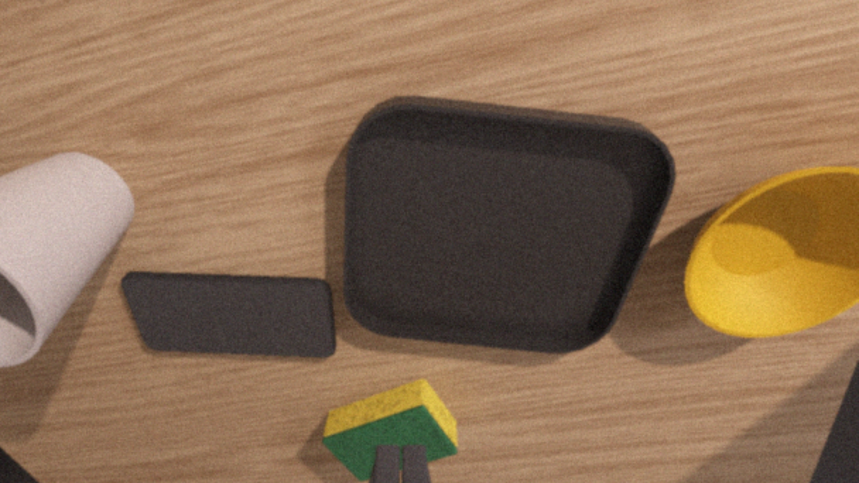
Relative to my fingers, the cup at x=34, y=249 is on my left.
The lateral offset of the bowl at x=779, y=254 from the gripper fingertips is 23.6 centimetres to the right.
The along-axis distance from the fingertips to the sponge at x=390, y=424 works out to 18.2 centimetres.
The arm's lateral step to align the jaws with the tray at x=498, y=222 is 5.7 centimetres to the right.
The gap between the jaw tips and the spot at x=167, y=180 is about 25.8 centimetres.
